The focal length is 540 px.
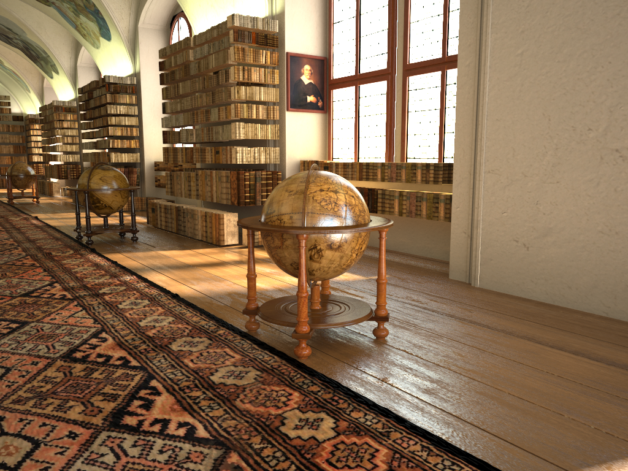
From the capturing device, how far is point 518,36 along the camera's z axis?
18.6 feet

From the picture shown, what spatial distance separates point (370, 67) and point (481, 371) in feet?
21.2

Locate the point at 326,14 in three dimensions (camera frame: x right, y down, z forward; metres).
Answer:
(0.23, -4.19, 9.82)

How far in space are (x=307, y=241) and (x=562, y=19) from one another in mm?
3478

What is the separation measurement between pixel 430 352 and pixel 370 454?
1.66 m

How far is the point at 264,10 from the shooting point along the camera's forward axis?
9.66m

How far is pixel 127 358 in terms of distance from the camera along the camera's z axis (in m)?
4.01

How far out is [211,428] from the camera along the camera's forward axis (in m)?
2.97

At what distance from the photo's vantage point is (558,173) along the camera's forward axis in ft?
17.8

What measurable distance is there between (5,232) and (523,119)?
32.9 feet

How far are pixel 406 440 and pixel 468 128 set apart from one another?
449cm

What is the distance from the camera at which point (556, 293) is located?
5.57m

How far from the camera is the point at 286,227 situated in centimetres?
396

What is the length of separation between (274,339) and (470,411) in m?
1.81

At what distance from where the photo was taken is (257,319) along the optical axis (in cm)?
509

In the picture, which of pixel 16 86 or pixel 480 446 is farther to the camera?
pixel 16 86

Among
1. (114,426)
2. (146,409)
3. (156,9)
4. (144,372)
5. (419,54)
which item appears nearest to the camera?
(114,426)

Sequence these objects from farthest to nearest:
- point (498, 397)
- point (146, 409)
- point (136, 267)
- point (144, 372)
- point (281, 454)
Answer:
point (136, 267), point (144, 372), point (498, 397), point (146, 409), point (281, 454)

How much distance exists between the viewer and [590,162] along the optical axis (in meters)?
5.16

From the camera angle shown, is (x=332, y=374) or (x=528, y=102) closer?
(x=332, y=374)

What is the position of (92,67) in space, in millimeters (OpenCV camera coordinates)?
(-9034, -7323, 22219)

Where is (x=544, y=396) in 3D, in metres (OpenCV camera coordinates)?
(1.46, 0.95, 3.43)

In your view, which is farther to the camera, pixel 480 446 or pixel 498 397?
pixel 498 397
